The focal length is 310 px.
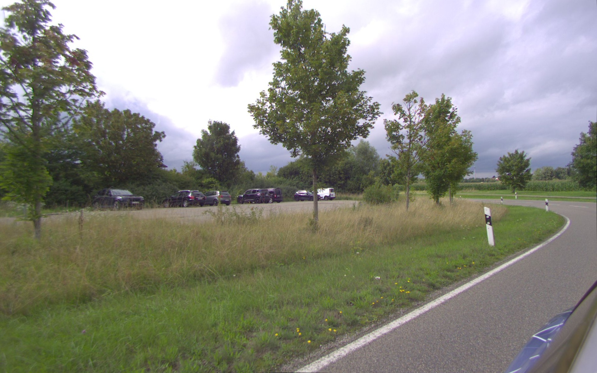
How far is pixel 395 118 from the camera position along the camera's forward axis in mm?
16050

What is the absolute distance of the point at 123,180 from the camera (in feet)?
104

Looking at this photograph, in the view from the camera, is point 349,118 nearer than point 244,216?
Yes

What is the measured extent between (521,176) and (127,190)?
6512 centimetres

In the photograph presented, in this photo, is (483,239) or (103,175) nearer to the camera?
(483,239)

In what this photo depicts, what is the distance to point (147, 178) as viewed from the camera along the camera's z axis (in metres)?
32.8

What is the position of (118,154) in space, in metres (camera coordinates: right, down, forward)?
(-17.70, -2.81, 31.09)

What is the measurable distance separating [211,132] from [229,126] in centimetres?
261

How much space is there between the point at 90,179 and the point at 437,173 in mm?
29856

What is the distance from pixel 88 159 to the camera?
93.7 feet

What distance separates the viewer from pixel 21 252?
19.8ft

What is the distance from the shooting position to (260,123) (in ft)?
33.5

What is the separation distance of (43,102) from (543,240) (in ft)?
42.6

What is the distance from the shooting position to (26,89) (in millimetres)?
6569

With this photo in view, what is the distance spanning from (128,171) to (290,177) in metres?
29.5

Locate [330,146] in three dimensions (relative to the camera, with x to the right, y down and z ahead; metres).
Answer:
(1.16, -1.12, 9.91)

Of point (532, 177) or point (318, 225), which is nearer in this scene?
point (318, 225)

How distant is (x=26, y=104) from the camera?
22.4ft

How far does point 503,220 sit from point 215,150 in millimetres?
34530

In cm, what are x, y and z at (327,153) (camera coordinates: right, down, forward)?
(105, -92, 991)

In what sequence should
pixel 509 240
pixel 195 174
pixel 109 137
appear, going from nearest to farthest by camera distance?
pixel 509 240 → pixel 109 137 → pixel 195 174

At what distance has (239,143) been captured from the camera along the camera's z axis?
4415cm

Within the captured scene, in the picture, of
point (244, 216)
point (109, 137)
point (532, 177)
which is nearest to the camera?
point (244, 216)
